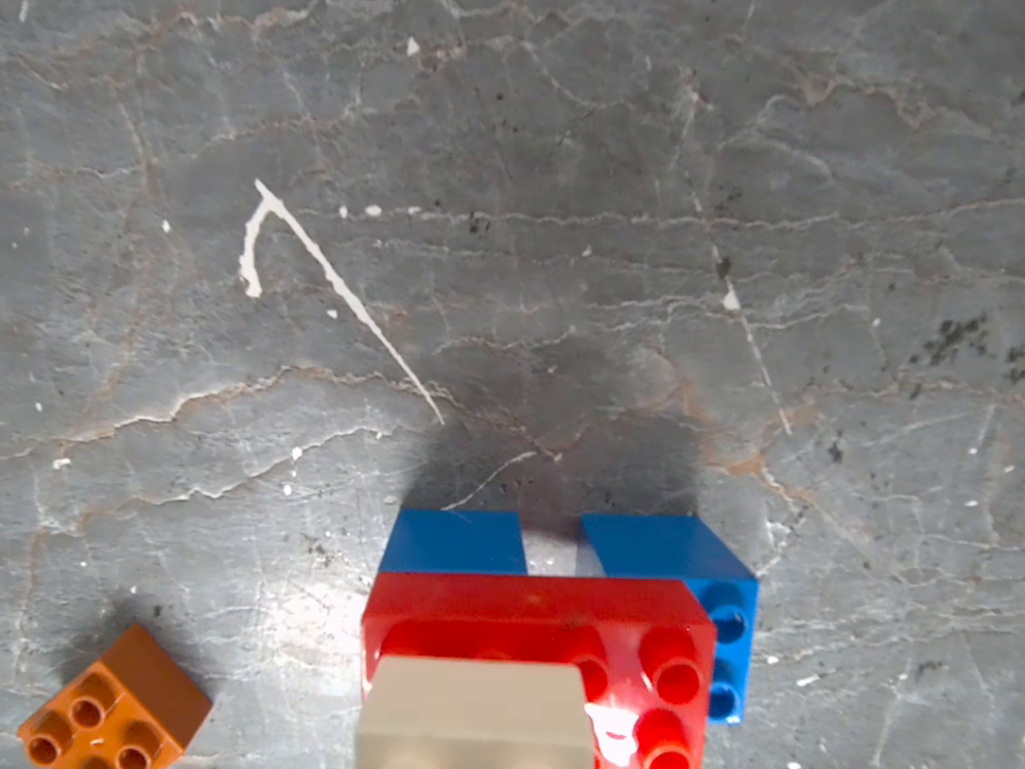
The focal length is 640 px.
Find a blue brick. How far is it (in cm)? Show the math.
Position in the image: (437, 542)
Edge pixels: (388, 540), (522, 544)
Size in pixels = √((522 - 388)² + (544 - 540)²) = 134 px
Physical size ≈ 3.1 cm
Depth = focal length × physical size / size in pixels = 640 × 3.1 / 134 = 14.8 cm
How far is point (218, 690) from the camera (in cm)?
17.6
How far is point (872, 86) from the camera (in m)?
0.143
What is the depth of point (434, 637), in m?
0.117
